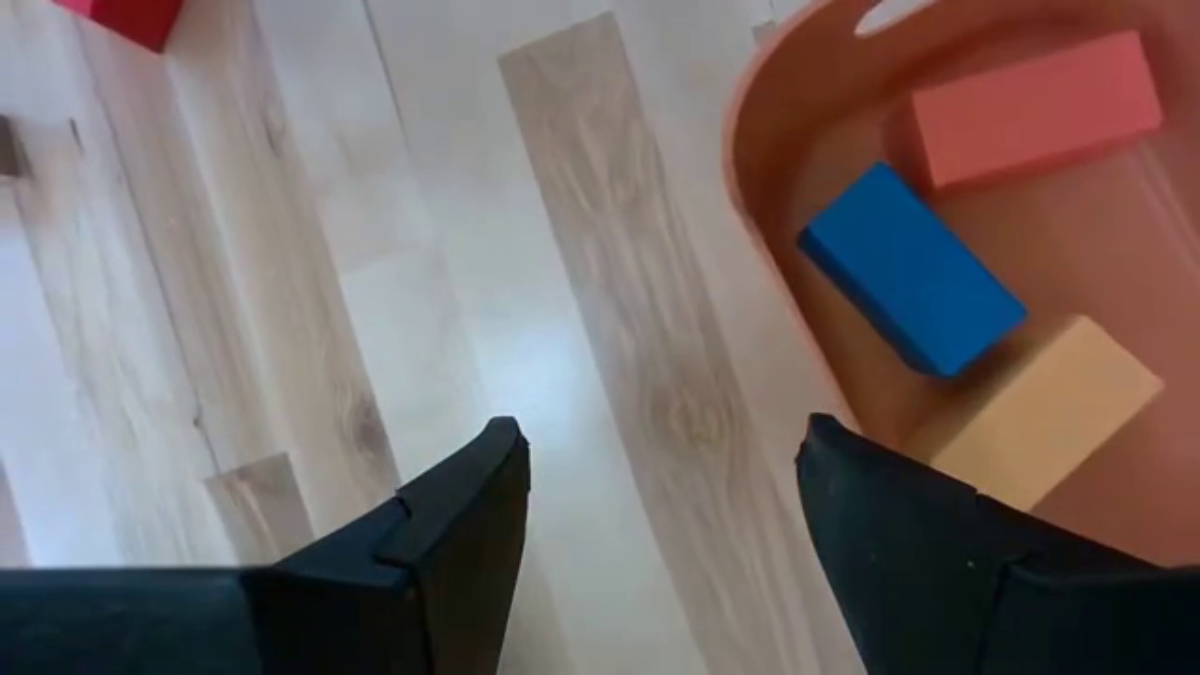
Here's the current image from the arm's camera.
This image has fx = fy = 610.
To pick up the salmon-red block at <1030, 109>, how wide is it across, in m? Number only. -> 0.029
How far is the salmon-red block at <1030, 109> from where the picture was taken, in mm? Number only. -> 170
